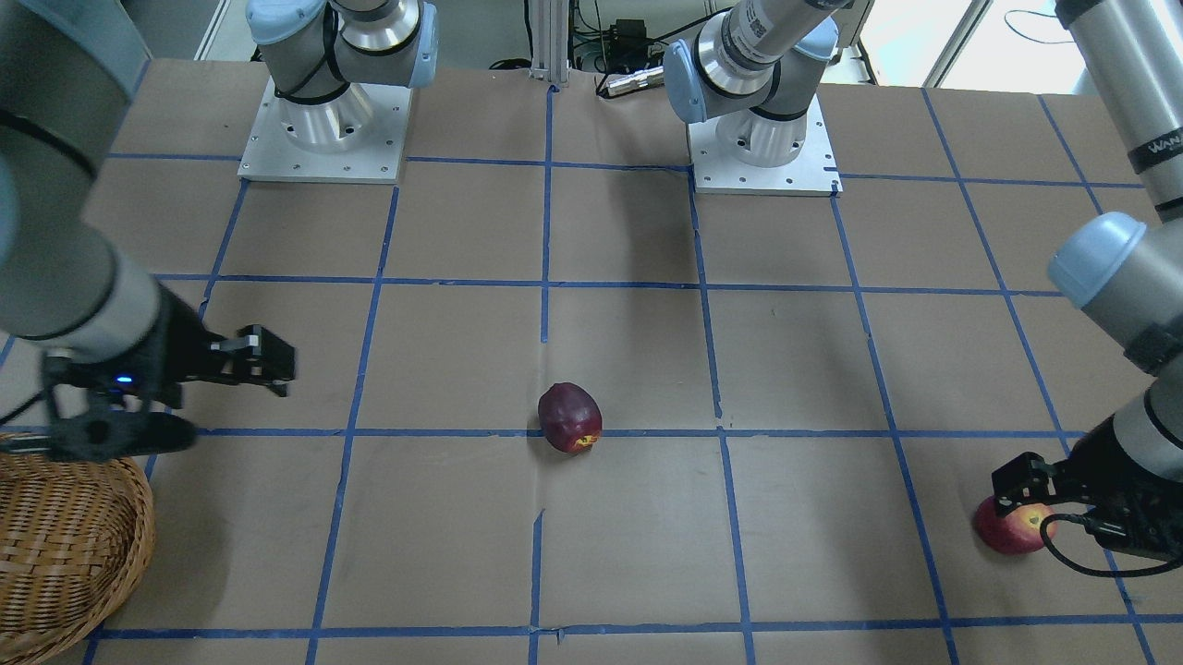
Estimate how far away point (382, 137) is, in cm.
109.0
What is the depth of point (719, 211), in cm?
105.7
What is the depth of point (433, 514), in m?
0.795
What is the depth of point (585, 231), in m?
1.029
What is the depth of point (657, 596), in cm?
76.1
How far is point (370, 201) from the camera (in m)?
1.038
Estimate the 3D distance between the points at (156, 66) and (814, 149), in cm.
118.1
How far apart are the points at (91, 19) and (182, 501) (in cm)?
61.0
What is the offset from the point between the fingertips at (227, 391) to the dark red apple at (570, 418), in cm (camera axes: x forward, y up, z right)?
21.3, -5.2, 30.1
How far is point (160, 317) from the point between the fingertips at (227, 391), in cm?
17.6
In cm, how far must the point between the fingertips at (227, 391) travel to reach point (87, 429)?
18.0
